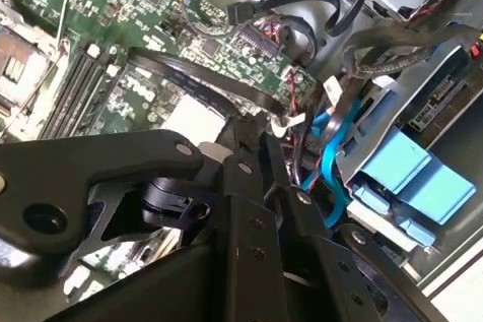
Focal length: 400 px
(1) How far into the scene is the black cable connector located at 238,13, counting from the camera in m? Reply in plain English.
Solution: I'd estimate 0.286 meters.
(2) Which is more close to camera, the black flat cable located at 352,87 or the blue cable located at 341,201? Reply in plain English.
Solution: The black flat cable, I think.
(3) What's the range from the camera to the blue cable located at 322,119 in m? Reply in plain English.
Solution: The depth is 0.251 meters.
